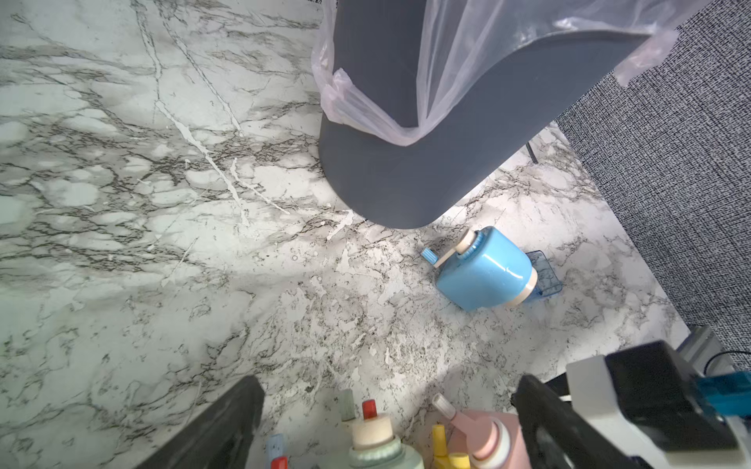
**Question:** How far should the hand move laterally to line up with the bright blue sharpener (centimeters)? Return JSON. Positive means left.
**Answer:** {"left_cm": -9.5}

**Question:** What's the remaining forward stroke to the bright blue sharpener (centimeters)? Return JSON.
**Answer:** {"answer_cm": 14.4}

